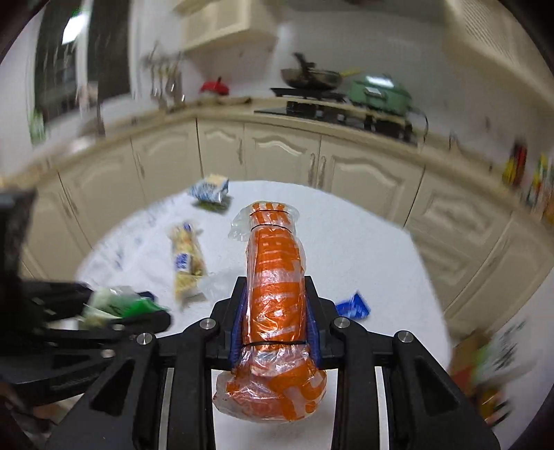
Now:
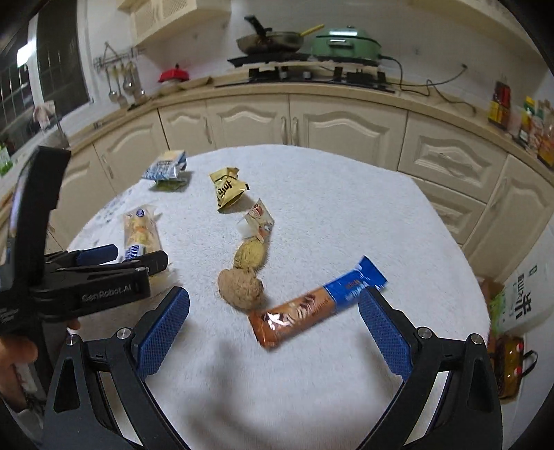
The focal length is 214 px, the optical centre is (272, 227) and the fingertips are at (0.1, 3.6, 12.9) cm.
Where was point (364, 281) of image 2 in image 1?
[352, 312]
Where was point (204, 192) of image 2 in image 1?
[242, 219]
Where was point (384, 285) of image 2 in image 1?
[366, 314]
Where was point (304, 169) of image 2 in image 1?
[325, 214]
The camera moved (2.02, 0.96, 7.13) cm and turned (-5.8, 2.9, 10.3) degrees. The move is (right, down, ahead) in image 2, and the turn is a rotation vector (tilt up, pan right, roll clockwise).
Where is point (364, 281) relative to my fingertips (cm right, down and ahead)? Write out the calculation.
Match in image 1: (352, 312)
Lens distortion: too large to triangulate
Depth by eye ≈ 15.2 cm
Right of the camera ≈ 7.2 cm
Down from the camera ≈ 4.3 cm
Offset = (right, down, depth) − fingertips = (7.2, 4.3, 15.2) − (0.1, 3.6, 12.9) = (7.1, 0.7, 2.3) cm
Would closing now pinch that exact spot? no
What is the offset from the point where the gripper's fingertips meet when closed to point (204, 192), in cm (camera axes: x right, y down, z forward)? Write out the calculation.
Match in image 1: (242, 219)
Lens distortion: too large to triangulate
Depth by eye ≈ 28.4 cm
Right of the camera ≈ -9.4 cm
Down from the camera ≈ -4.9 cm
Offset = (right, down, depth) − fingertips = (-9.4, -4.9, 28.4) − (0.1, 3.6, 12.9) = (-9.5, -8.5, 15.5) cm
Would closing now pinch that exact spot? no
